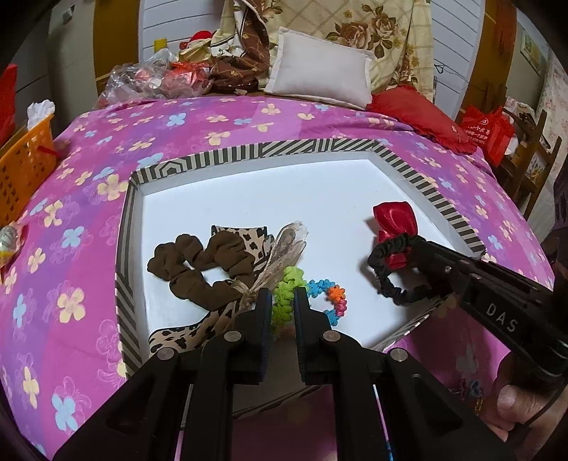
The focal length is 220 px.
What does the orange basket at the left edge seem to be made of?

Plastic

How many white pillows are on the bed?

One

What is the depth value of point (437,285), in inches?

5.5

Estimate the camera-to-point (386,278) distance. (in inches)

6.0

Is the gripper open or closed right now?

Open

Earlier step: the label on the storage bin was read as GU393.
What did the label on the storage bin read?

GU393

